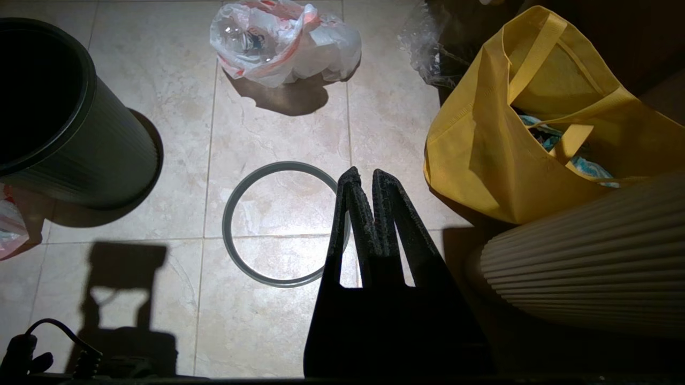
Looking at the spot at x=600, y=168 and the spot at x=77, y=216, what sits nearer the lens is the spot at x=600, y=168.
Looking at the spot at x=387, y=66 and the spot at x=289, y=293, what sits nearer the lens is the spot at x=289, y=293.
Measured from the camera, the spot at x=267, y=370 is 63 centimeters away.
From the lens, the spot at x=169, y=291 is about 66 centimeters away.
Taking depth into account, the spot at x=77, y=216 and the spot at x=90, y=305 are 18 centimeters apart.
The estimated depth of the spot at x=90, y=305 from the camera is 65 centimeters.
